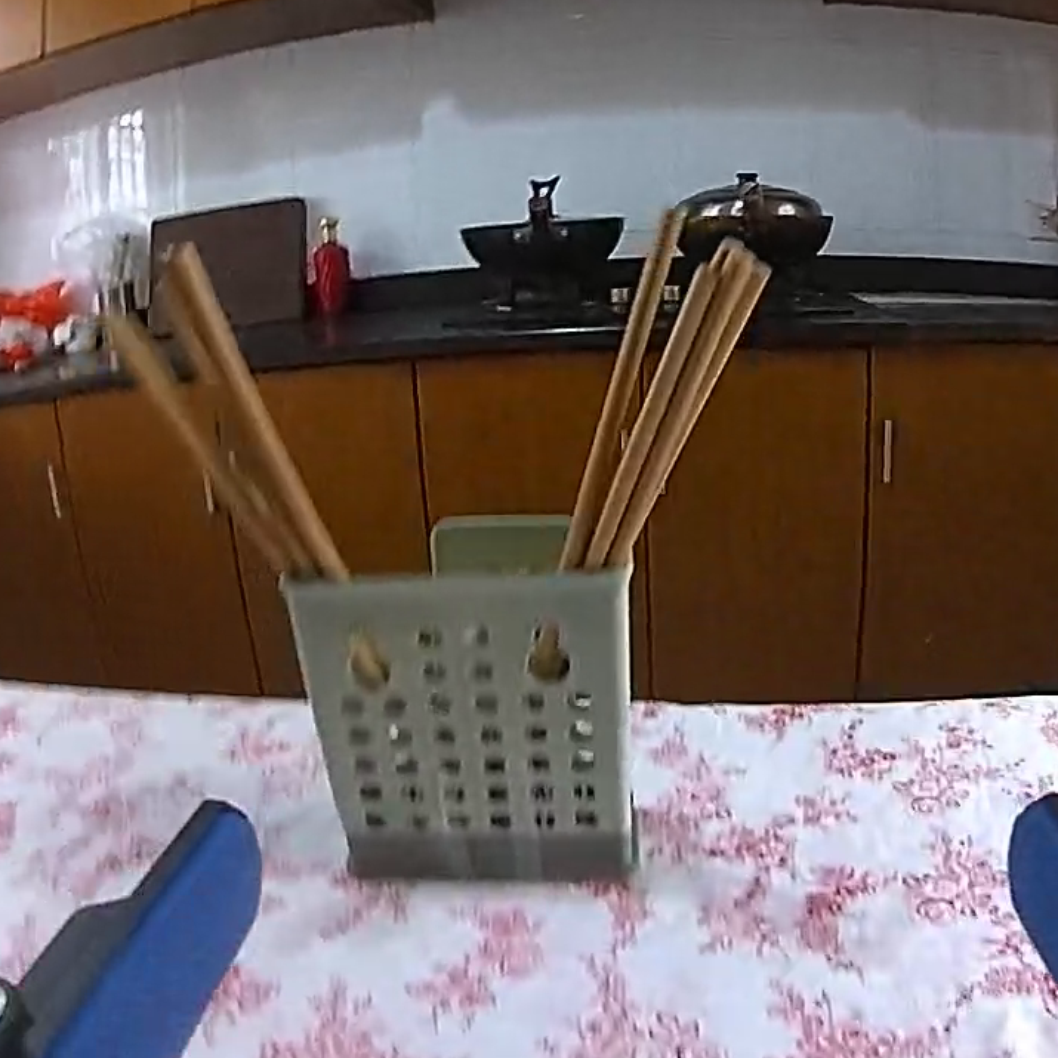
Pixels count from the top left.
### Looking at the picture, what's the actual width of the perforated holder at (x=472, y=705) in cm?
Approx. 12.1 cm.

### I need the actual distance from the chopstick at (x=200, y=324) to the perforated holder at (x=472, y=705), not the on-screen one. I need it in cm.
Approx. 16.6 cm.

